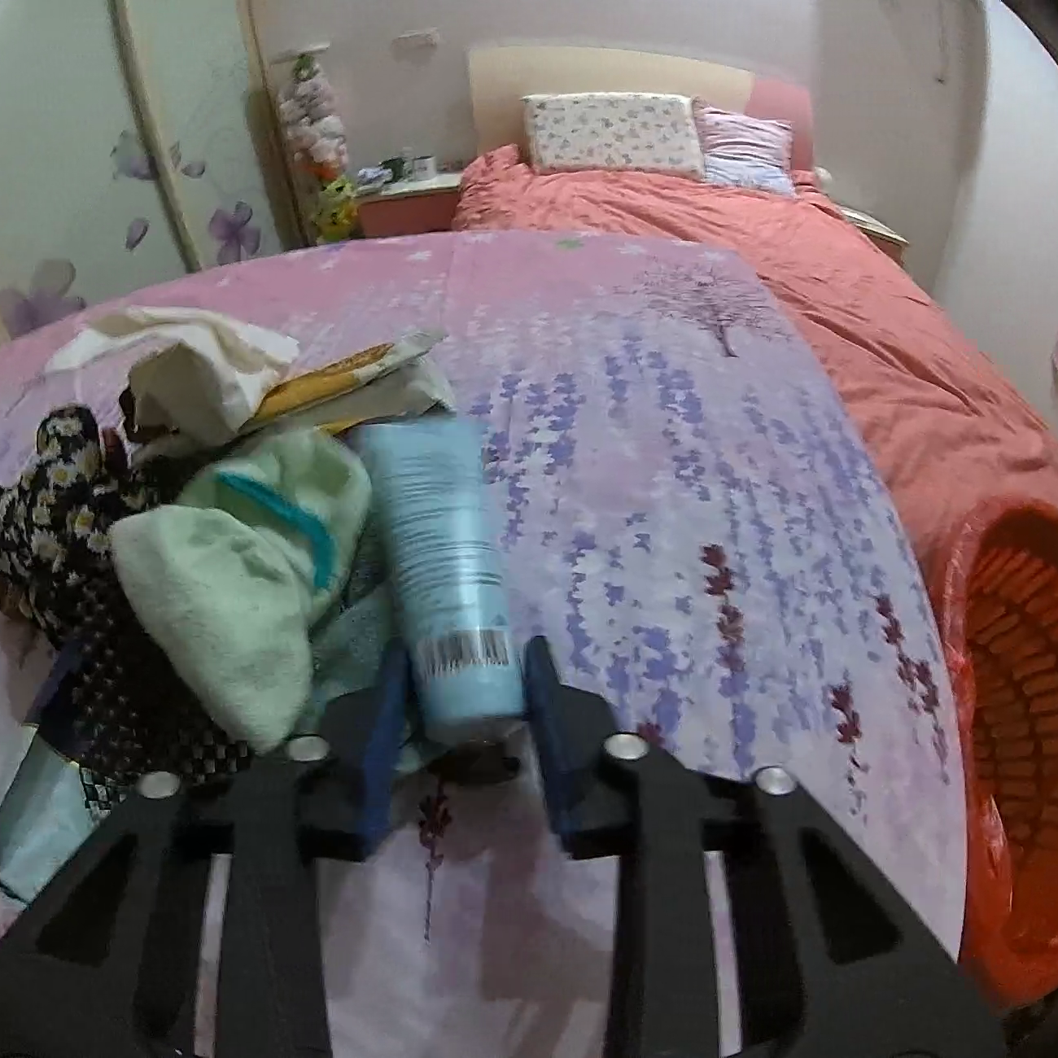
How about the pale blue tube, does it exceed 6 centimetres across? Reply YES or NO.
NO
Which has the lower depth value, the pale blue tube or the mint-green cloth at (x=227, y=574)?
The mint-green cloth
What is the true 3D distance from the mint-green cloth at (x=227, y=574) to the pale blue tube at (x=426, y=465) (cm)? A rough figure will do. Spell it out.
Six centimetres
